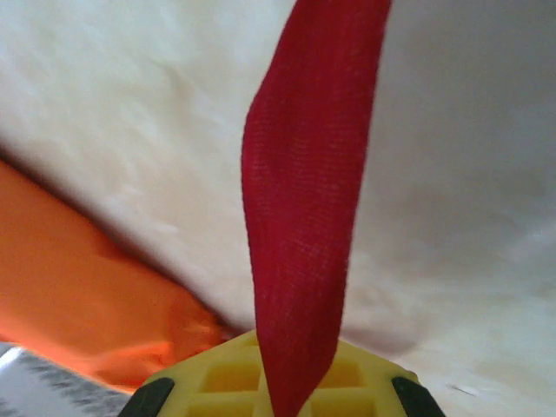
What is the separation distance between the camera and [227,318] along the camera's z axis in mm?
214

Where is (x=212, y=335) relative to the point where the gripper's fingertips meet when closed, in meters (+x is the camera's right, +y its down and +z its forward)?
(-0.040, 0.039, 0.111)

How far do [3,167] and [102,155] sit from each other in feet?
0.300

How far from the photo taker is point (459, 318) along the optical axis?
109 mm

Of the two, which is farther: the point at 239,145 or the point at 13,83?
the point at 13,83

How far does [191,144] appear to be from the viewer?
0.119 m

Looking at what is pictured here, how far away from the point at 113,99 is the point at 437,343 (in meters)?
0.148

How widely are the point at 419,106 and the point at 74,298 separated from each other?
0.618ft

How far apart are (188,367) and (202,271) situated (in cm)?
11.9

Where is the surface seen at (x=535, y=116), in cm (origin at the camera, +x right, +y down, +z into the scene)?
(4.8, -1.8, 6.3)

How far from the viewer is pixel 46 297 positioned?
7.01 inches

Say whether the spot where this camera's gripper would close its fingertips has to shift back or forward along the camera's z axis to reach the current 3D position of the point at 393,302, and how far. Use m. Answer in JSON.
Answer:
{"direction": "forward", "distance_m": 0.028}

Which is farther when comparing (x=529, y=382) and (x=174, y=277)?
(x=174, y=277)

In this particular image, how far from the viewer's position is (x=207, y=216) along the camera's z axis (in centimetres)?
14.5

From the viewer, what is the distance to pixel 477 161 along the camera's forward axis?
0.241ft

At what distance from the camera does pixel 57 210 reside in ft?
0.647

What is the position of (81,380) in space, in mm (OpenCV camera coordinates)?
(-428, 367, 734)

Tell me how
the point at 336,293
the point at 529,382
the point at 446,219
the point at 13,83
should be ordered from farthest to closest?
the point at 13,83
the point at 529,382
the point at 446,219
the point at 336,293

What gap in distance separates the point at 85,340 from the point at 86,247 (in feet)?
0.165

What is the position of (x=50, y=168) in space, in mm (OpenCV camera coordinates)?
(-133, -25, 198)

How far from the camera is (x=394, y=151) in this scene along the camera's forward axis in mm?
82

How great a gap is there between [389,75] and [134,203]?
142mm

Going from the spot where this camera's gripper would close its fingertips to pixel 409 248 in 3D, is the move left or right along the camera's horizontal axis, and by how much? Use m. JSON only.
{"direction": "right", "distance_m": 0.038}

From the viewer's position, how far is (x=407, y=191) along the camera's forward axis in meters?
0.087

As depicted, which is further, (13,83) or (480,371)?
(13,83)

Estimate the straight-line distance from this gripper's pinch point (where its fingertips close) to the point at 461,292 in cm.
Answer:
5.6

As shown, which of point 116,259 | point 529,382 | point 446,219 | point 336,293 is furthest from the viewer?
point 116,259
